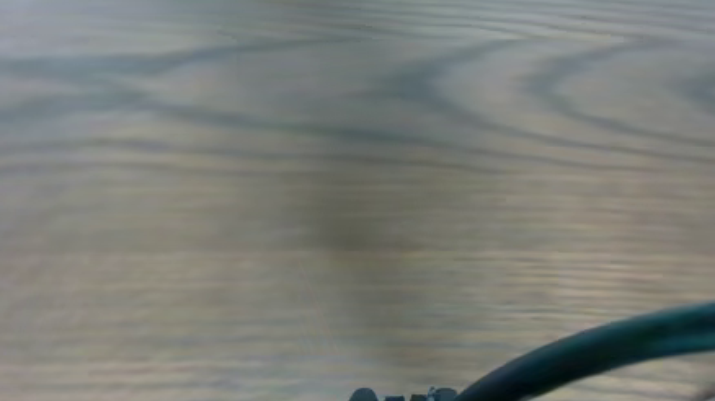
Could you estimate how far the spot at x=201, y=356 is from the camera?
30.7 cm from the camera.
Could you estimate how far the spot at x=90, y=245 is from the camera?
33.0 cm from the camera.
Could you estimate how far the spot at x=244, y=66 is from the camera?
36.4 cm from the camera.
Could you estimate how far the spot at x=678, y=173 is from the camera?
32.7 cm from the camera.
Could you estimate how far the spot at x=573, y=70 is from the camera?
35.3 cm from the camera.
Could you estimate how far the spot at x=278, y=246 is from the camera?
32.4 cm from the camera.
